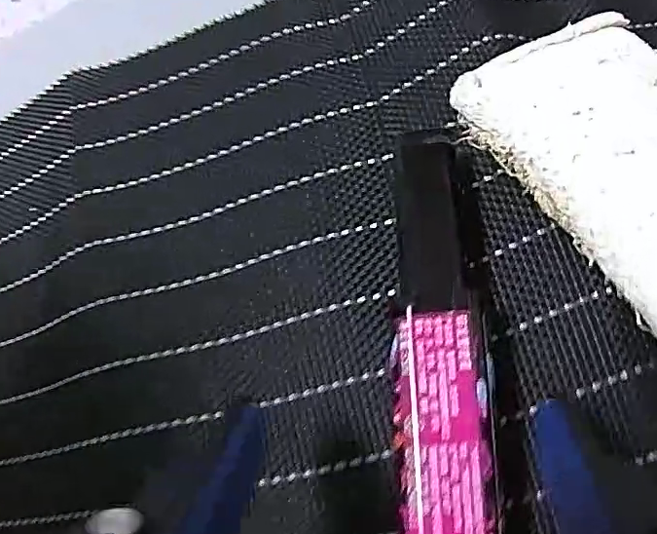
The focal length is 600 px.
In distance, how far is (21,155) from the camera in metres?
0.215

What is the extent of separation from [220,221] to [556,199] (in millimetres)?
98

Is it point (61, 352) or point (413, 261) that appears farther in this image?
point (61, 352)

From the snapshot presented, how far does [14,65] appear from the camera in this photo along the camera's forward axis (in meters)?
0.242

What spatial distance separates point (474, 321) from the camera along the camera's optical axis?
12.7 cm

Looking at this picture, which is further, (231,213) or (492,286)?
(231,213)

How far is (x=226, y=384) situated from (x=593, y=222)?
0.102 metres

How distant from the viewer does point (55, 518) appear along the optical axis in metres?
0.159

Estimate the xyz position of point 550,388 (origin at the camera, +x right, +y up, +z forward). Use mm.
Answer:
(53, -30, 136)

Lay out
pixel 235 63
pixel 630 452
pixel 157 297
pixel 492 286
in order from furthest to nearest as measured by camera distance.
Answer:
pixel 235 63 > pixel 157 297 > pixel 492 286 > pixel 630 452

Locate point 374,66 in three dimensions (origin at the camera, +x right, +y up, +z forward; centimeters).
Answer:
(1.4, 6.4, 18.4)

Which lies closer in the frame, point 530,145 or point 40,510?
point 530,145

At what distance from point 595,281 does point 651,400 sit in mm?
33

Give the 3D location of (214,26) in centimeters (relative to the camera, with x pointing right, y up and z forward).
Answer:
(-4.5, 9.0, 21.1)

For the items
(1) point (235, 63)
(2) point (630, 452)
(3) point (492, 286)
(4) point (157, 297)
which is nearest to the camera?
(2) point (630, 452)

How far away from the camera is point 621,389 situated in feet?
0.422

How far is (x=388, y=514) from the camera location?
0.138 m

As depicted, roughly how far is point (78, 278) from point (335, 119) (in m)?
0.097

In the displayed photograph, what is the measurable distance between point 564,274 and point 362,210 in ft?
0.191

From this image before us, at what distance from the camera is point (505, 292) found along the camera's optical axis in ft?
0.482

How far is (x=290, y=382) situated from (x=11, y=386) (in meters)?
0.101

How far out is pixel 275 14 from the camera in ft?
0.671

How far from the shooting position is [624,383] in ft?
0.422
